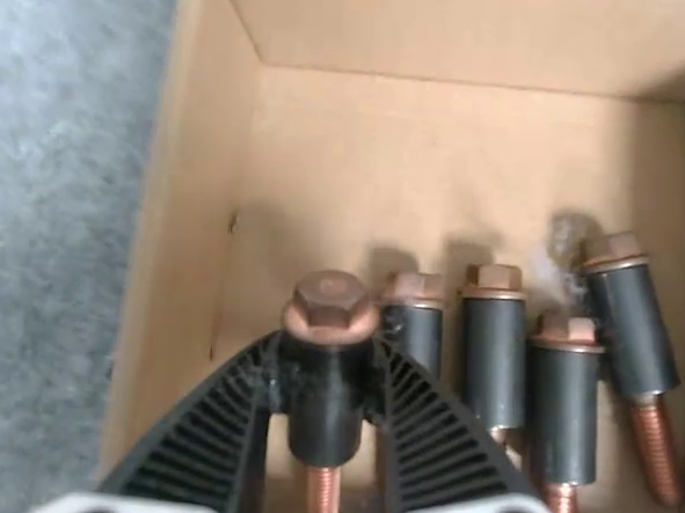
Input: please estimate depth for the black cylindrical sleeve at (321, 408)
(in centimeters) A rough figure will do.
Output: 11 cm
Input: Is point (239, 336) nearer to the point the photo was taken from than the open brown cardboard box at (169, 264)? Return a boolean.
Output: False
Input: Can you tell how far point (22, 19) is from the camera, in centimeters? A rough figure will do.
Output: 19 cm
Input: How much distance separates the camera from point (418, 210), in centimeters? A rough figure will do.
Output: 17 cm
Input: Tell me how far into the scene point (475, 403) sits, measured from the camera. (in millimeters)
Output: 144 mm
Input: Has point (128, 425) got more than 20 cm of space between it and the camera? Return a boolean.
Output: False
